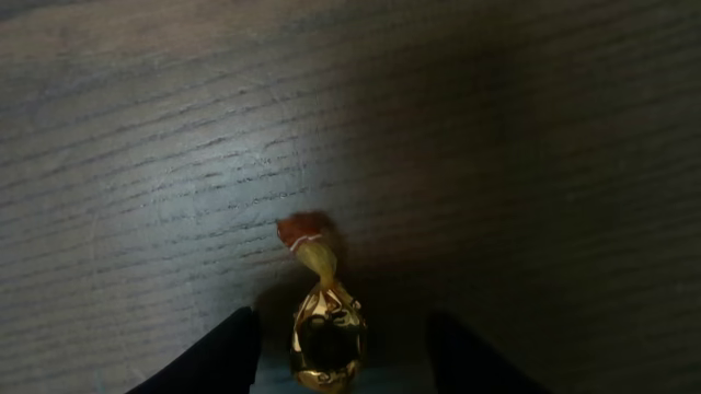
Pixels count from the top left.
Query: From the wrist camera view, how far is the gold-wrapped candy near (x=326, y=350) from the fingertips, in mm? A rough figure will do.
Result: 15
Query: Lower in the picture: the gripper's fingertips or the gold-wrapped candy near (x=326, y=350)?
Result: the gold-wrapped candy near (x=326, y=350)
